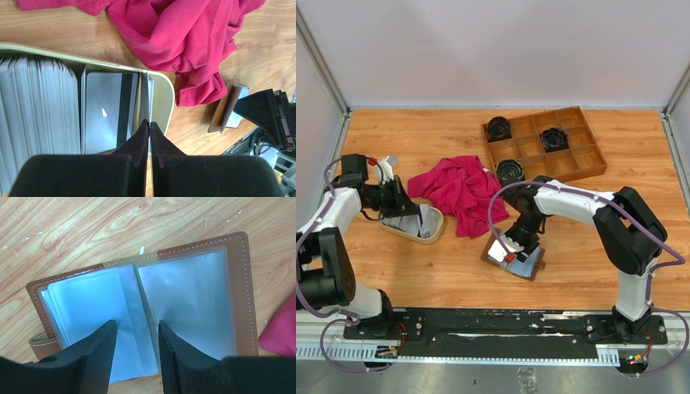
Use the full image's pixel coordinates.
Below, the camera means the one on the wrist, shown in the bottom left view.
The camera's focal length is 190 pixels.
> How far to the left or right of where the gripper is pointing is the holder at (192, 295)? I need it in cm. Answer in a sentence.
With respect to the gripper tips, the lateral displacement of the holder at (192, 295) is 4.3cm right.
